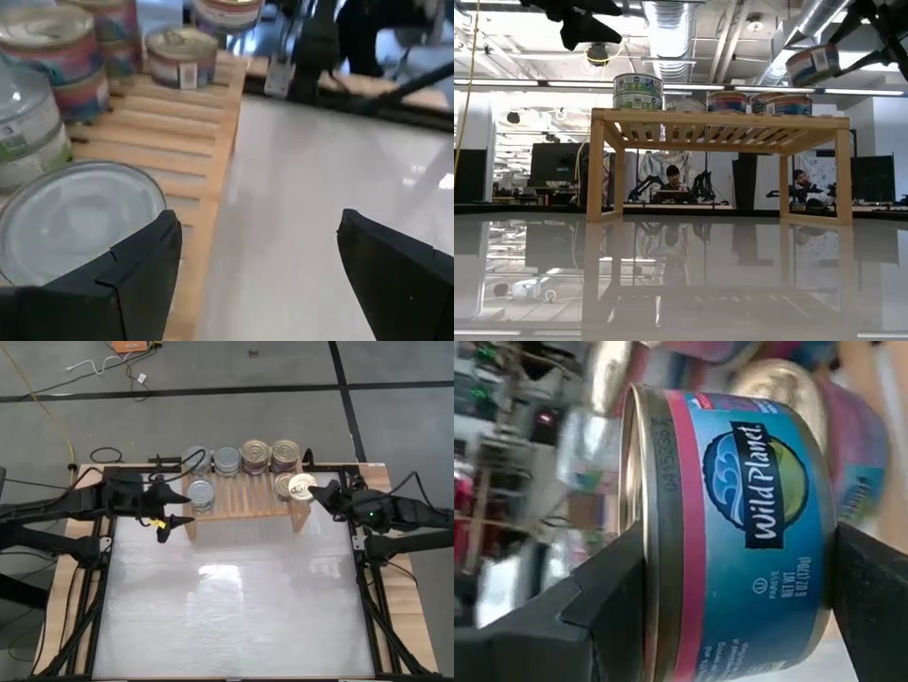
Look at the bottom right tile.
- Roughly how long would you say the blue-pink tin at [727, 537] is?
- 6.8 centimetres
